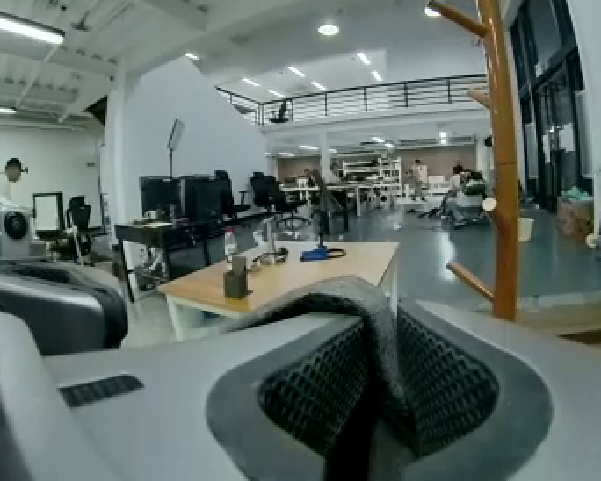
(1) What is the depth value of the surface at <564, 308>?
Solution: The depth is 123.8cm.
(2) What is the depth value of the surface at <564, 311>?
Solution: The depth is 121.4cm.
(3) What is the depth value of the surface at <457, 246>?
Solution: The depth is 269.3cm.
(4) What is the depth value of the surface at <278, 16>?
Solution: The depth is 182.7cm.
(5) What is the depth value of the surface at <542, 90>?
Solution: The depth is 253.1cm.
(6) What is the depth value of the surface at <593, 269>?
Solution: The depth is 135.5cm.
